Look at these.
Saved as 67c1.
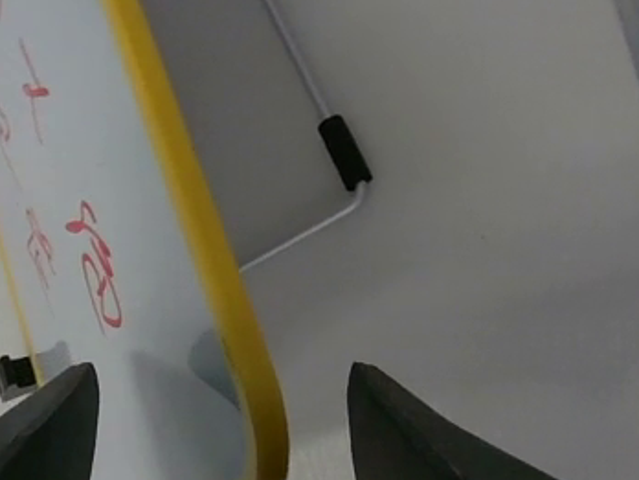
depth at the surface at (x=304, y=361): 26.8 centimetres.
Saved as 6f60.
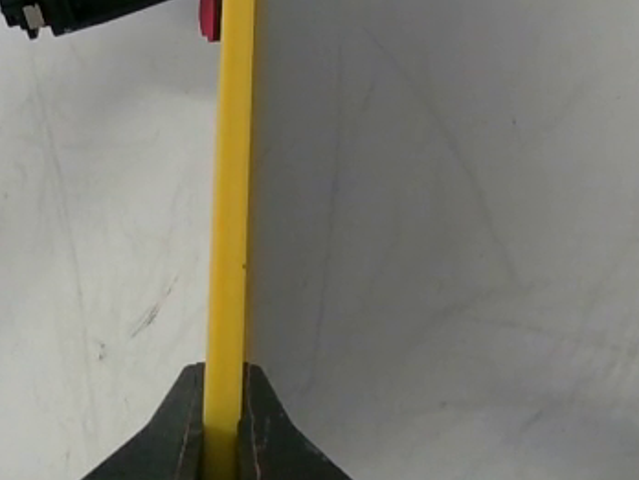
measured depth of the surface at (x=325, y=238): 30.4 centimetres.
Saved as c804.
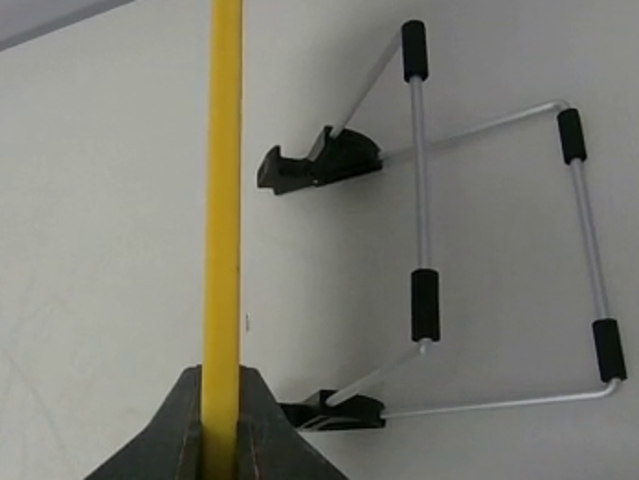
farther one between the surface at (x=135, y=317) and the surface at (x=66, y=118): The surface at (x=66, y=118).
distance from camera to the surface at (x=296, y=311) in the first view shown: 27.0 centimetres.
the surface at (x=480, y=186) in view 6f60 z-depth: 26.3 centimetres.
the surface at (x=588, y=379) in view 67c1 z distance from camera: 23.5 centimetres.
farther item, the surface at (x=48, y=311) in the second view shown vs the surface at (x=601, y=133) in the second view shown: The surface at (x=48, y=311) in the second view shown.
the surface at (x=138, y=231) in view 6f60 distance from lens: 40.0 centimetres.
